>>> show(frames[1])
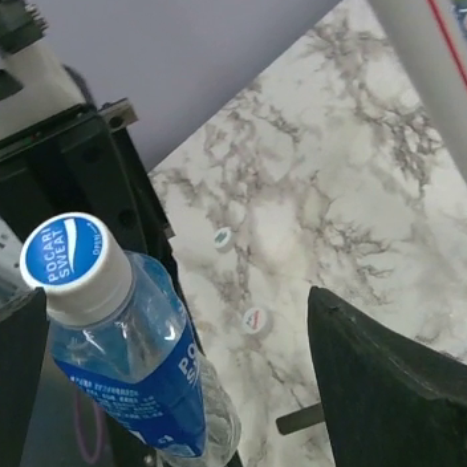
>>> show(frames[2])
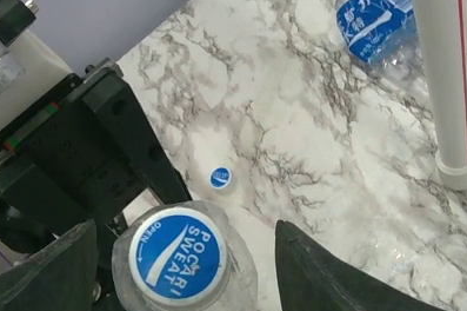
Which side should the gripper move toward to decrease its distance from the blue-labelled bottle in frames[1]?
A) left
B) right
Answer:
A
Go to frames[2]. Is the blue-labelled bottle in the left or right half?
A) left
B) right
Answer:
B
